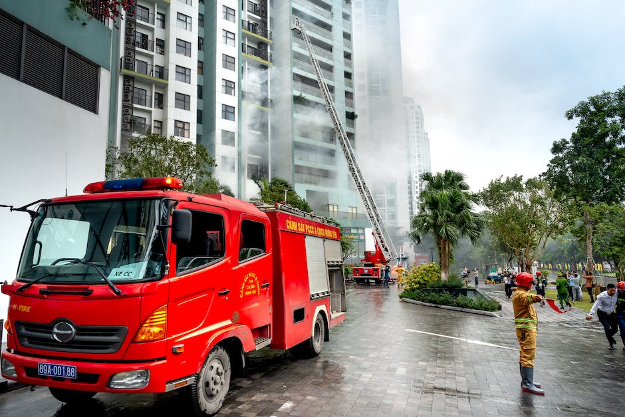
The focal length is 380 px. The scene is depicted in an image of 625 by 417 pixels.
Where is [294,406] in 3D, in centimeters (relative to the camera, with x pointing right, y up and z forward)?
(-24, -259, 494)

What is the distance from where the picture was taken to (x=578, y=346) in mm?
9156

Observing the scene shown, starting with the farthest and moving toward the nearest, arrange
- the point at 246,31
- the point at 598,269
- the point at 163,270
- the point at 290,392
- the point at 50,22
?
1. the point at 598,269
2. the point at 246,31
3. the point at 50,22
4. the point at 290,392
5. the point at 163,270

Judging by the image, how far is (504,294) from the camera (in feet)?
81.8

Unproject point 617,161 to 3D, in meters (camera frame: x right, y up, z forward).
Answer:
(20.40, 3.11, 25.25)

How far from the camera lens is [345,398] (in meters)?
5.32

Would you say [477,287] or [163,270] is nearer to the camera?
[163,270]

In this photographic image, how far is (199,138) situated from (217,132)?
223cm

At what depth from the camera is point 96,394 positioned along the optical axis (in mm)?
5457

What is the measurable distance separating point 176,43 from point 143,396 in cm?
3495

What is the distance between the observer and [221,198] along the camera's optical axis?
527 cm

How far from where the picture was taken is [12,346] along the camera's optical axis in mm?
4082

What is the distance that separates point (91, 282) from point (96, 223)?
2.37 ft

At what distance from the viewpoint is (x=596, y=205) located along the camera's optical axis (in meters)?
26.0

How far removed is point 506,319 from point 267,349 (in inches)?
368

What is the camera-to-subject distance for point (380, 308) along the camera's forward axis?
15820 mm

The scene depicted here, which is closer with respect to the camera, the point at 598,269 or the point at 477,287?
the point at 477,287

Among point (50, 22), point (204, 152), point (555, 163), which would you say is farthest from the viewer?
point (555, 163)

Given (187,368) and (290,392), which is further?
(290,392)

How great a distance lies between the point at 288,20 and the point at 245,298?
4903 cm

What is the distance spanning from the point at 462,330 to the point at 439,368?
15.2 feet

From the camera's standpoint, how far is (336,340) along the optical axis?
934 cm

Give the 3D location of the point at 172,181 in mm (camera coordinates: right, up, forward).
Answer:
(-1675, 318, 4516)
